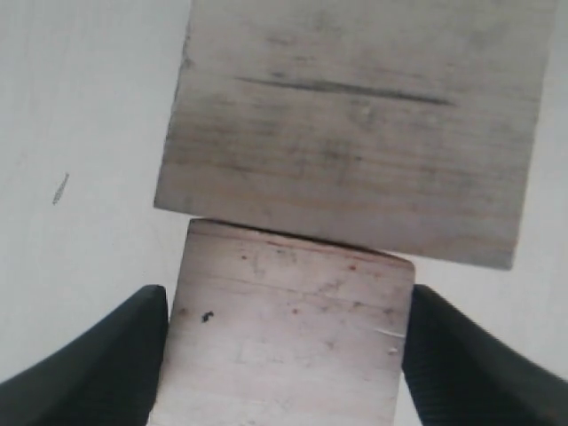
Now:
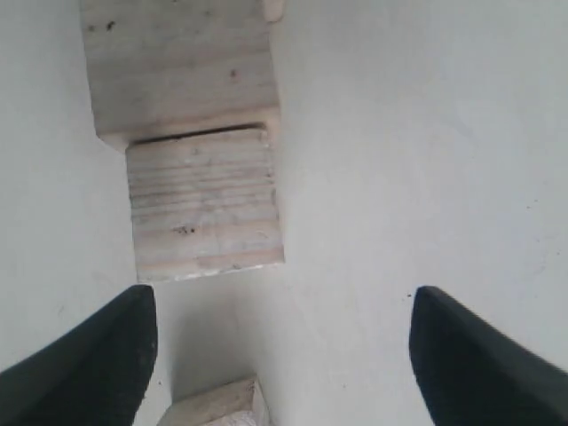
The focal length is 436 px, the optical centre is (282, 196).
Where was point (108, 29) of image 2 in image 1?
[207, 318]
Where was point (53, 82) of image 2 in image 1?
[137, 214]
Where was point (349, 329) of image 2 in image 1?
out of view
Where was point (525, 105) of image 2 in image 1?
out of view
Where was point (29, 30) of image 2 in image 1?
[130, 146]
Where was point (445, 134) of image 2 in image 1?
out of view
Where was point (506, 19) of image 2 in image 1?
out of view
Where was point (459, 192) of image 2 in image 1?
out of view
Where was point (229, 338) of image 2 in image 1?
out of view
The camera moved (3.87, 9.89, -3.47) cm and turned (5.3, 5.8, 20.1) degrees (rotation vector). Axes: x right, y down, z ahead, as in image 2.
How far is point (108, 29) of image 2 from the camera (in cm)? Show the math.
In image 1: (207, 318)
Lens distortion: small
Without the rotation = (207, 318) rotated by (-5.3, -5.8, -20.1) degrees = (215, 392)
Parallax in y = 392 − 29 = 363 px
Pixels from centre = 392 − 196 = 196 px
Depth = (focal length × move down − pixels from centre × move ahead) ÷ parallax = (436 × 9.89 − 196 × (-3.47)) ÷ 363 = (4312.04 − (-680.12)) ÷ 363 = 4992.16 ÷ 363 = 13.8 cm
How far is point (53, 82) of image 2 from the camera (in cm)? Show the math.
In image 1: (137, 214)
Lens distortion: small
Without the rotation = (137, 214) rotated by (-5.3, -5.8, -20.1) degrees = (108, 315)
Parallax in y = 315 − 82 = 233 px
Pixels from centre = 315 − 196 = 119 px
Depth = (focal length × move down − pixels from centre × move ahead) ÷ parallax = (436 × 9.89 − 119 × (-3.47)) ÷ 233 = (4312.04 − (-412.93)) ÷ 233 = 4724.97 ÷ 233 = 20.3 cm
